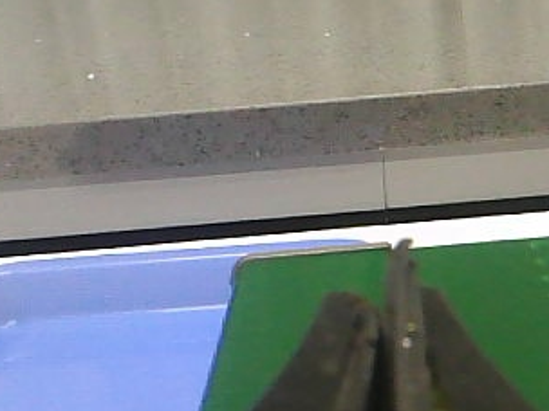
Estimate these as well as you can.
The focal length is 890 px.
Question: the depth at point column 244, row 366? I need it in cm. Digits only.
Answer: 34.6

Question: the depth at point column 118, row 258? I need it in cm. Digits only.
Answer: 51.5

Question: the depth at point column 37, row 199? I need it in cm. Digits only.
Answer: 60.1

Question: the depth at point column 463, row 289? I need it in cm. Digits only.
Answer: 37.0

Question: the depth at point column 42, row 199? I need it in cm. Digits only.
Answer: 60.1

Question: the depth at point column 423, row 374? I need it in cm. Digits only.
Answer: 8.9

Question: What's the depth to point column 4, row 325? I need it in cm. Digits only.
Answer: 52.2

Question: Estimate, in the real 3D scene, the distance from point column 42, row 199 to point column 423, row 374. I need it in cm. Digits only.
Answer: 53.8

